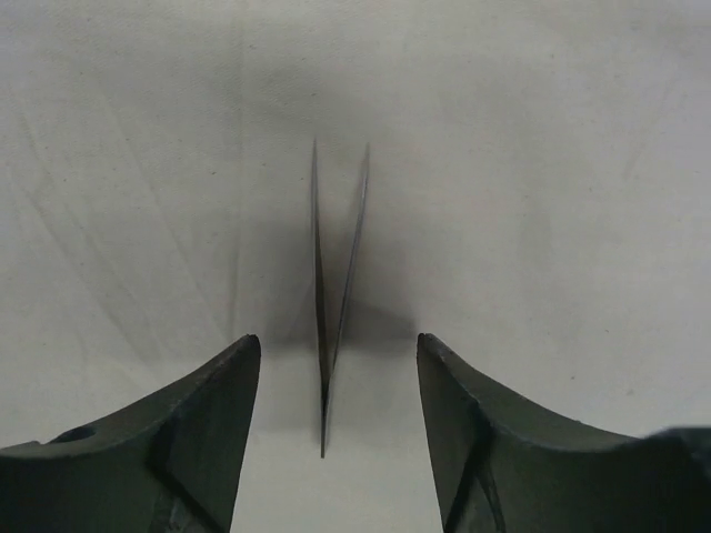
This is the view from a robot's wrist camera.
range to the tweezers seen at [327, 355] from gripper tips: 2.4 centimetres
